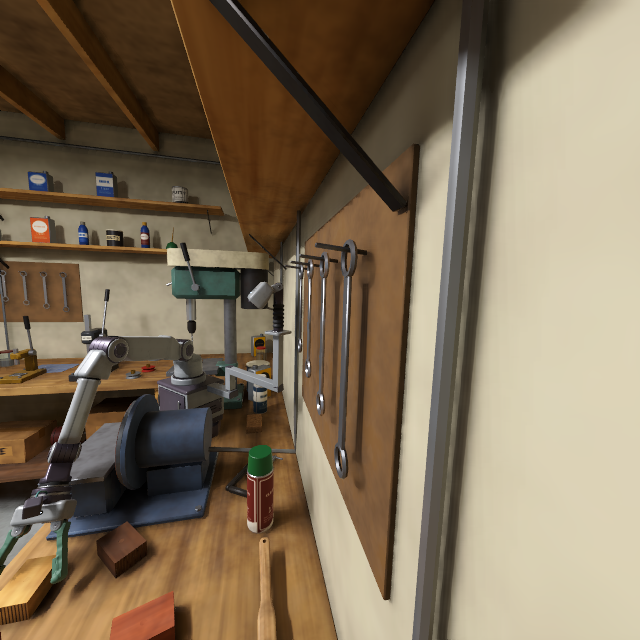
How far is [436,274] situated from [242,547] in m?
0.746

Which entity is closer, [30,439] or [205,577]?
[205,577]

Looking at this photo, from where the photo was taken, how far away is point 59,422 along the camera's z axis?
215.0 centimetres

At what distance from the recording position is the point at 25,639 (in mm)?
457

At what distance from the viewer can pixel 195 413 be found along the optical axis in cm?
79.5

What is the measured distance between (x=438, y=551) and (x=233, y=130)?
0.520 meters

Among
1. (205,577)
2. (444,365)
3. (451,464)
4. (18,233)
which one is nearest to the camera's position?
(444,365)

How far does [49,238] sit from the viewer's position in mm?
1861

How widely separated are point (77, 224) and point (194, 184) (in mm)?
889

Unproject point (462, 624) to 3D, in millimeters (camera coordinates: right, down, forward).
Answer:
(95, 204, 183)

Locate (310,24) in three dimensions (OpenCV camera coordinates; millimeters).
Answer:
(-8, -249, 230)

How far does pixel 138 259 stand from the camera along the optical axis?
2.129 metres

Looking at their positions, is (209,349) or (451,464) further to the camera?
(209,349)

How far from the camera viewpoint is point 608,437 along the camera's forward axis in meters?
0.107

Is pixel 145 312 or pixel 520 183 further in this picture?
pixel 145 312

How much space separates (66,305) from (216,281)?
1.598 m

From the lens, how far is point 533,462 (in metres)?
0.136

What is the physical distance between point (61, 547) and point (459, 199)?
2.841ft

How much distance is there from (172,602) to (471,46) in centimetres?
81.1

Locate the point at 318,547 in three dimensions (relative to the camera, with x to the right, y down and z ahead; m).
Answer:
(-0.003, 0.517, 0.621)

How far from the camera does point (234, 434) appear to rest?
3.600 ft

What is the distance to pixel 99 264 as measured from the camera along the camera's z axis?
2076 millimetres

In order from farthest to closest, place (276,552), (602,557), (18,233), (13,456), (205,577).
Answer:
1. (18,233)
2. (13,456)
3. (276,552)
4. (205,577)
5. (602,557)
